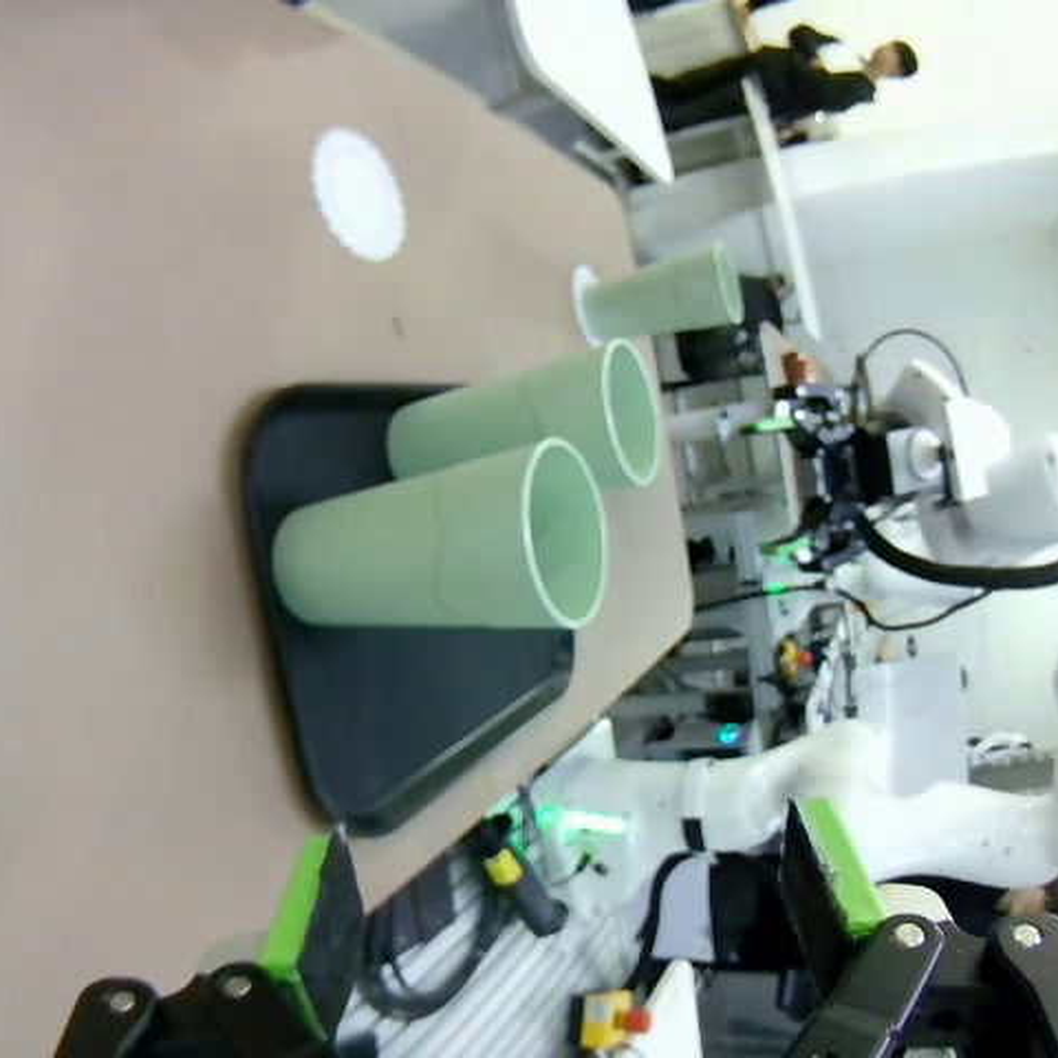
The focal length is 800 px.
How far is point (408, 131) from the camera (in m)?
0.575
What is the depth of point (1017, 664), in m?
3.916
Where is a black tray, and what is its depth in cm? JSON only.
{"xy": [395, 710], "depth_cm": 49.0}
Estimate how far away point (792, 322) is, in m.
3.200
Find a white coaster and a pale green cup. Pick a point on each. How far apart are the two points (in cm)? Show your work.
White coaster: at (355, 188), depth: about 51.0 cm
Pale green cup: at (494, 541), depth: about 33.1 cm
Offset across the image: about 26.4 cm
Depth offset = 51.0 - 33.1 = 17.9 cm
Distance = sqrt(offset across the image^2 + depth offset^2) = sqrt(26.4^2 + 17.9^2) = 31.9 cm
